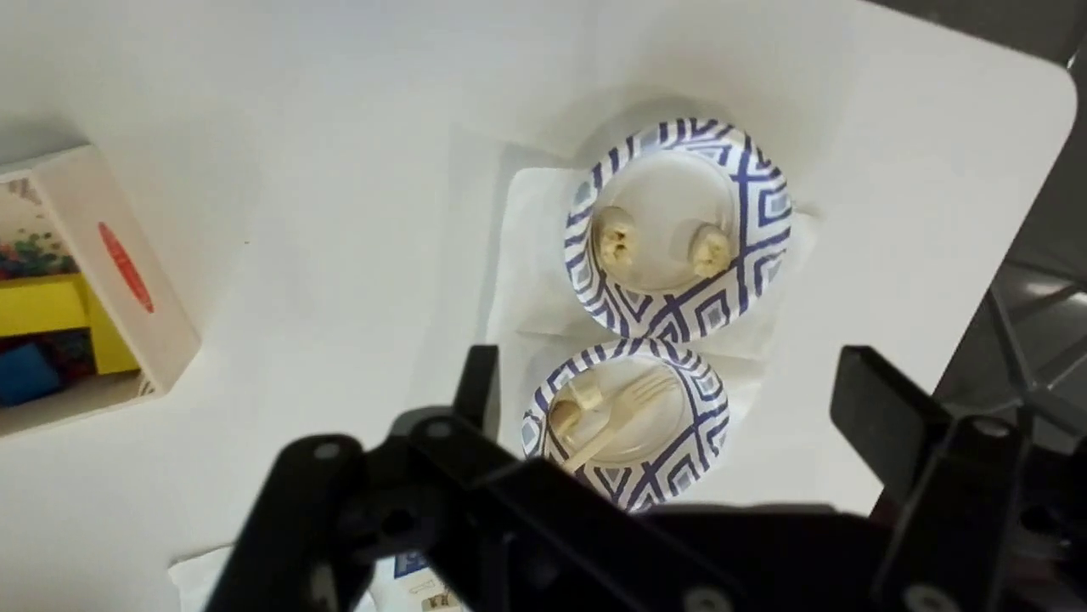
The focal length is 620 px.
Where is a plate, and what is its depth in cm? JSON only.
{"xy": [677, 315], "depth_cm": 43.3}
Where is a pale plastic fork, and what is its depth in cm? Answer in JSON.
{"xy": [655, 383], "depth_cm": 47.0}
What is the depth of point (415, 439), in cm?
11.2
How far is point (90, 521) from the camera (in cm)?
43.7
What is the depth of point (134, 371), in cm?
38.0
